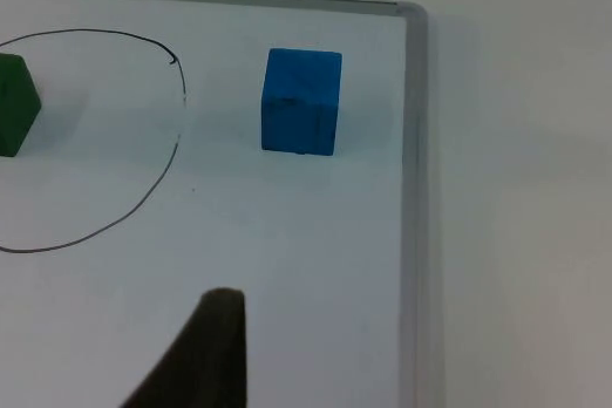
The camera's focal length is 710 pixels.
1. The blue cube @ (301, 85) narrower than 0.9 inches? Answer yes or no.
no
2. in the photo, does the blue cube @ (301, 85) have to go down or up to get to the white board @ (67, 326)?
down
3. So in this shot, is the blue cube @ (301, 85) right or left of the white board @ (67, 326)?
right
